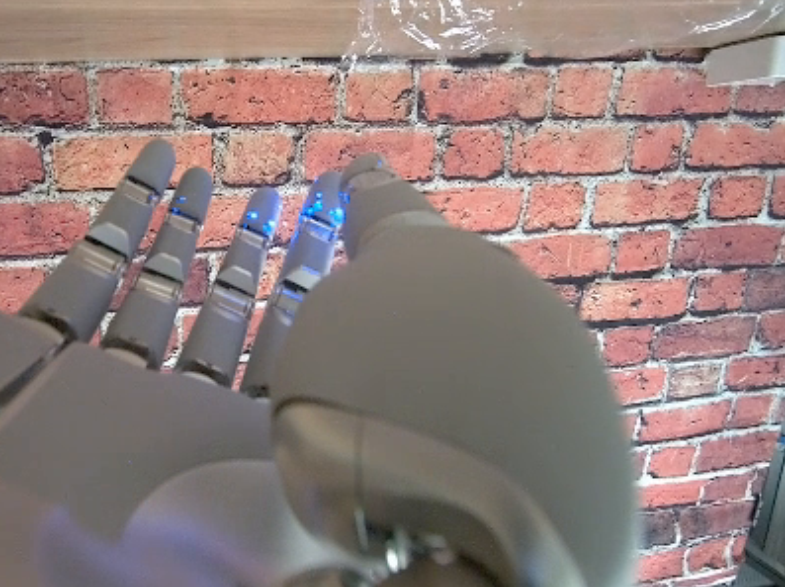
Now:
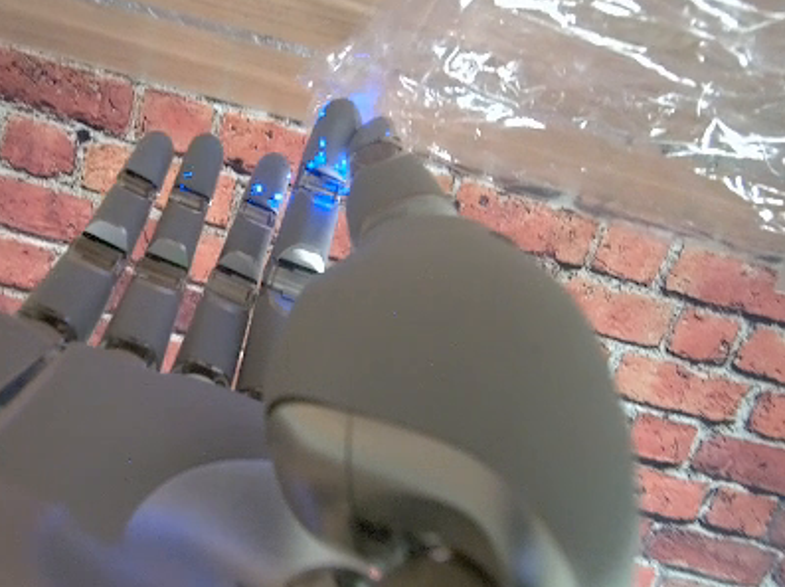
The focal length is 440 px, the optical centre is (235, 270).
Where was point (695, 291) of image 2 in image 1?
[641, 109]
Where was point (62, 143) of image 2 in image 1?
[25, 152]
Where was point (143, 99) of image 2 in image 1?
[97, 82]
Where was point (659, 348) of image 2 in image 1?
[624, 171]
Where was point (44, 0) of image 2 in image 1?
out of view
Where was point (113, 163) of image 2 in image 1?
[84, 156]
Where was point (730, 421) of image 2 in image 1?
[694, 215]
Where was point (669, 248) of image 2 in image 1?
[612, 76]
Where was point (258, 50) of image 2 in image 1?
out of view
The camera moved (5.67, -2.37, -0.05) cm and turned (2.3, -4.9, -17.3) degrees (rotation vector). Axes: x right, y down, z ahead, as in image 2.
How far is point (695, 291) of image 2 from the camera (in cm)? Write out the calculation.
Match in image 1: (641, 109)
Lens distortion: small, but non-square pixels can throw off triangulation
Estimated depth ≈ 55.8 cm
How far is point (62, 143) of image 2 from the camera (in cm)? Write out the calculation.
Match in image 1: (25, 152)
Lens distortion: small, but non-square pixels can throw off triangulation
Estimated depth ≈ 53.0 cm
